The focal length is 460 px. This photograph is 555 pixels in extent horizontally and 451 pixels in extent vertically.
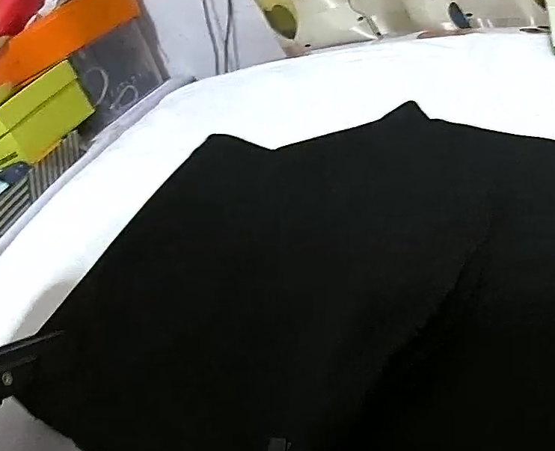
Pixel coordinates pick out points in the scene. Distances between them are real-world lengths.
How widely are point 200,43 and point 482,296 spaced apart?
0.70m

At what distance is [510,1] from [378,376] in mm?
531

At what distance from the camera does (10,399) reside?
21.1cm

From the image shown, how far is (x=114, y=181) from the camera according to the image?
15.75 inches

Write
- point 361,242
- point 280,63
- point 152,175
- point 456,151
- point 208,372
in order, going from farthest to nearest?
point 280,63
point 152,175
point 456,151
point 361,242
point 208,372

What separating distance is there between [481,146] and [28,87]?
0.58 metres

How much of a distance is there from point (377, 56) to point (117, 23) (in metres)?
0.46

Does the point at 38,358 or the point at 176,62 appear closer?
the point at 38,358

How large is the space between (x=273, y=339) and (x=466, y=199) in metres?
0.10

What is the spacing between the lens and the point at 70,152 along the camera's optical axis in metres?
0.59

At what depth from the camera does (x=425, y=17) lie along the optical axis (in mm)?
475

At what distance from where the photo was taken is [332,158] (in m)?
0.24

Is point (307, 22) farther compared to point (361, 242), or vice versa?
point (307, 22)

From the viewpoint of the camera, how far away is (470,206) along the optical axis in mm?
176

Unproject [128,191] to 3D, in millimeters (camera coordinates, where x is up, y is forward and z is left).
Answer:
(31, 364, 120)

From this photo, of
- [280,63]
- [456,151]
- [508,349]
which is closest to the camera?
[508,349]

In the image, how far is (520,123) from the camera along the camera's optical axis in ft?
0.79

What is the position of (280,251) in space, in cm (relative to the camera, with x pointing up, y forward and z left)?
(-1.1, 20.1, -0.1)

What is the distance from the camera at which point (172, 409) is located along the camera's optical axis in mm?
156

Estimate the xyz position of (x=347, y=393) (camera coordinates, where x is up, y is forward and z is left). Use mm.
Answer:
(-50, 131, -21)

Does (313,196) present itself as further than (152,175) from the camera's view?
No

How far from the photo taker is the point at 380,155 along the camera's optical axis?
0.23m

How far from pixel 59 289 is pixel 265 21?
53.0cm
